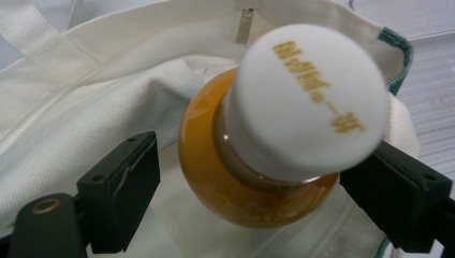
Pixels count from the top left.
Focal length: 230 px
Based on the photo, is the white cap at pixel (x=305, y=108) too wide to grip with fingers that open to 67 millimetres? Write 1 for yes and 0 for no.
=> 0
How should the orange bottle at pixel (x=284, y=120) be displaced, using the camera's left/right, up/down and forward/back directions, so that it sits where the white cap at pixel (x=305, y=108) is? A rough figure will do.
=> right by 4 millimetres, up by 2 millimetres, forward by 0 millimetres
